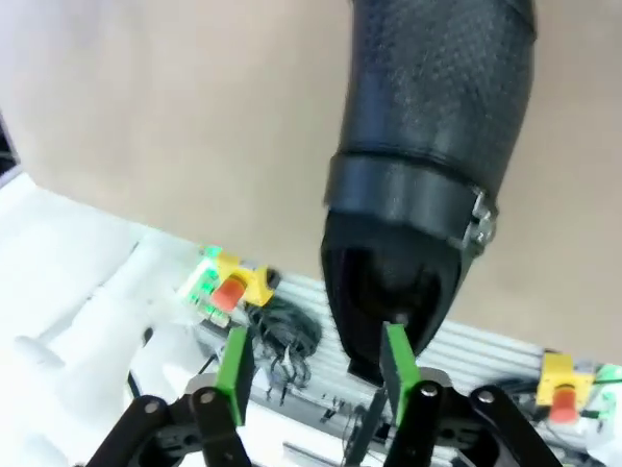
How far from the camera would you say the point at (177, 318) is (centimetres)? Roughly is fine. It's 59 cm away.
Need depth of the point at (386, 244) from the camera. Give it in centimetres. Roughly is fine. 14 cm, roughly.
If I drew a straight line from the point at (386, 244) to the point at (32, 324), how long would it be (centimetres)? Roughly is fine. I get 173 cm.
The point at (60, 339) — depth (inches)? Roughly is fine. About 18 in from the camera.
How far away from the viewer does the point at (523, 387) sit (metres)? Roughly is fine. That's 0.49 m.
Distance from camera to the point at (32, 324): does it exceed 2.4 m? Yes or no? No.
